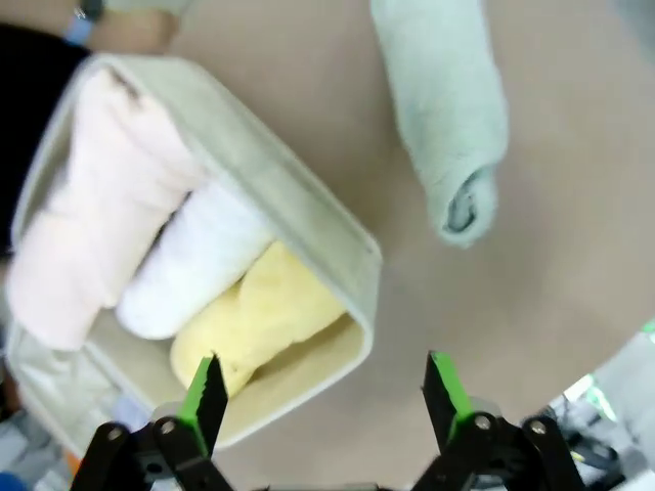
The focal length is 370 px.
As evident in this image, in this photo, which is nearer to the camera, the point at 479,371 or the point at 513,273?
the point at 513,273

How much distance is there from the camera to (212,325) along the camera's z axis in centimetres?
30.9

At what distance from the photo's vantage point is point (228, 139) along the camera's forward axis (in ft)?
0.749

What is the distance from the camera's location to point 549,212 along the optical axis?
1.013 feet

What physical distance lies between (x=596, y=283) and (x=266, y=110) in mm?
378

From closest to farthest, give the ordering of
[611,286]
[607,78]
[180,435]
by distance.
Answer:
[180,435]
[607,78]
[611,286]

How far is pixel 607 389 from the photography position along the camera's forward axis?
46.1 cm

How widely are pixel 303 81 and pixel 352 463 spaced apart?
0.475m

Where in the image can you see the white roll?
(193, 266)

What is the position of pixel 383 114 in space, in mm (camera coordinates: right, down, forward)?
(48, -121, 304)

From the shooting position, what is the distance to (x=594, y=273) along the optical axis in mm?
320

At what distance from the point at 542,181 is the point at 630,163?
11.0 centimetres

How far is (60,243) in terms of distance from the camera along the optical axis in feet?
0.701

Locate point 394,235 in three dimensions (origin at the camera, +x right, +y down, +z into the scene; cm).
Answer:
(6.2, -1.7, 34.1)

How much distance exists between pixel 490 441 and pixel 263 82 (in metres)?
0.319

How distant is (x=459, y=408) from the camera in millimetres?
106

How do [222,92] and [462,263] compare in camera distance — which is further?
[462,263]

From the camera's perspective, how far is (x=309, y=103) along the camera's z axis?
1.016ft
